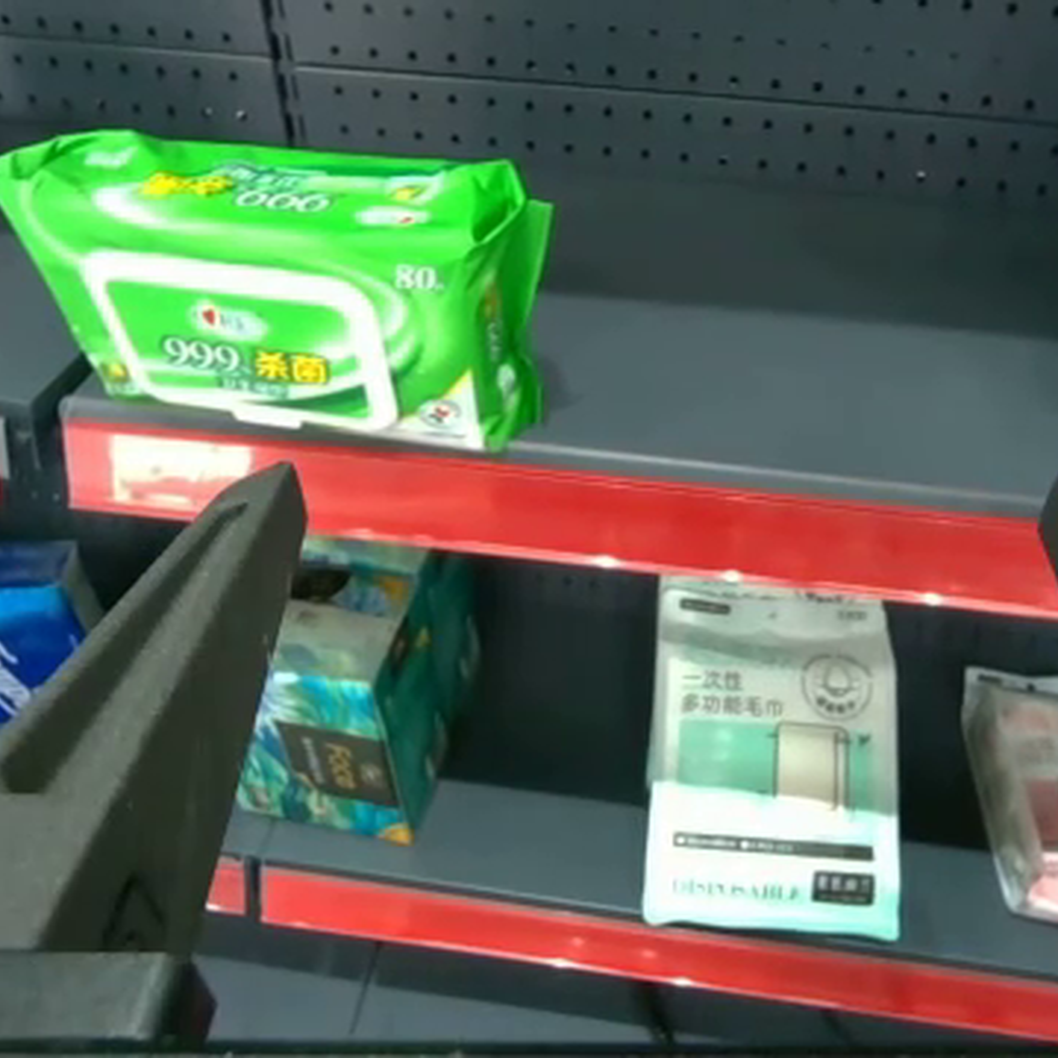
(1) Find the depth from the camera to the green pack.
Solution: Close to 320 mm.
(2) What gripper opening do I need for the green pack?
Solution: It measures about 99 mm.
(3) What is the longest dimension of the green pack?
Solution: It's about 173 mm long.
